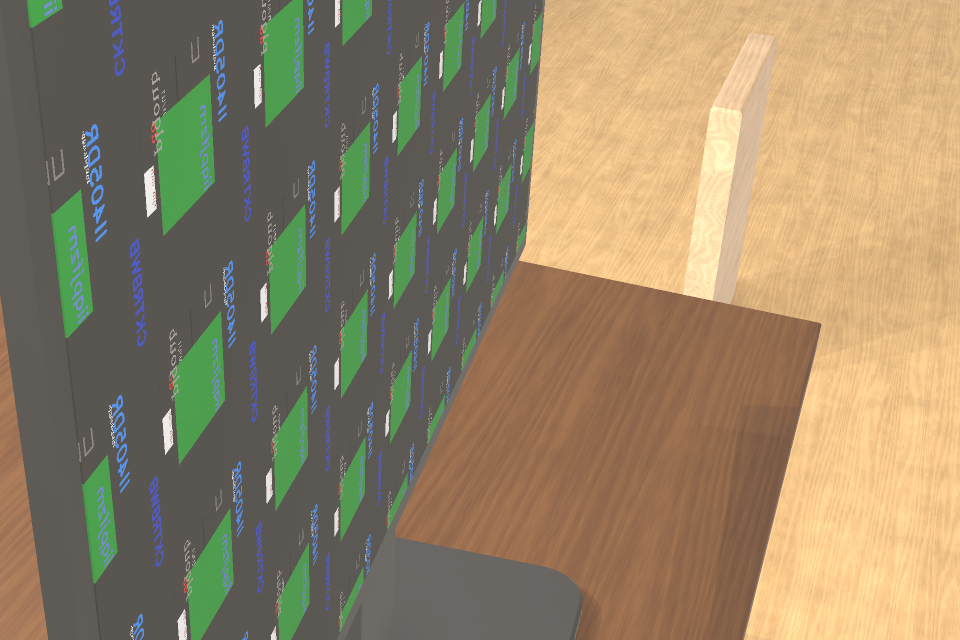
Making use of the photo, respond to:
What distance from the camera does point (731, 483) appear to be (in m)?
0.889

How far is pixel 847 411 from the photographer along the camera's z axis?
2.130 meters

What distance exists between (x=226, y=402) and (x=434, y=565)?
1.348ft

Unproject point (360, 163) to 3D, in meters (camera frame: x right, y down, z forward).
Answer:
(-0.041, -0.054, 0.495)

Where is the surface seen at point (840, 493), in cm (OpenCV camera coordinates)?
(49.3, 23.8, 195.8)

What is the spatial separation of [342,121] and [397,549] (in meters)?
0.390

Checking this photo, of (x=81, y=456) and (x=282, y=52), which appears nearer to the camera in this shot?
(x=81, y=456)

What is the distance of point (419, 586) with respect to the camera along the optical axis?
2.555 feet

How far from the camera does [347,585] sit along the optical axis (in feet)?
1.906

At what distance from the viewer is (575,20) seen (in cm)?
354.7

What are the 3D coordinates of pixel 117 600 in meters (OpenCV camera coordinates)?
(-0.088, 0.068, 0.349)

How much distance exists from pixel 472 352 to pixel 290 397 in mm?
321

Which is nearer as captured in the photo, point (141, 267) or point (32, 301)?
point (32, 301)

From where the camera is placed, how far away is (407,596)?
2.531 ft

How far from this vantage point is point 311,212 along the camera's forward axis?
450 millimetres

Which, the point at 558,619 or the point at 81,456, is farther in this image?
the point at 558,619

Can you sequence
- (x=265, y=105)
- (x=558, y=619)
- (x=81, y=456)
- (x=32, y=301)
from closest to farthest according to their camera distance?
(x=32, y=301), (x=81, y=456), (x=265, y=105), (x=558, y=619)

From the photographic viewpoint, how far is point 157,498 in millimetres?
363

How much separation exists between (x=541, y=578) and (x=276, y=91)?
17.75 inches

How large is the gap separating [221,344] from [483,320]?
40.7 cm

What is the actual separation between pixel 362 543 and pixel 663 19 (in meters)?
3.154

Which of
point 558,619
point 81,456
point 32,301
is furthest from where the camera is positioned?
point 558,619

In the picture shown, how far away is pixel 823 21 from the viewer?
11.948 feet
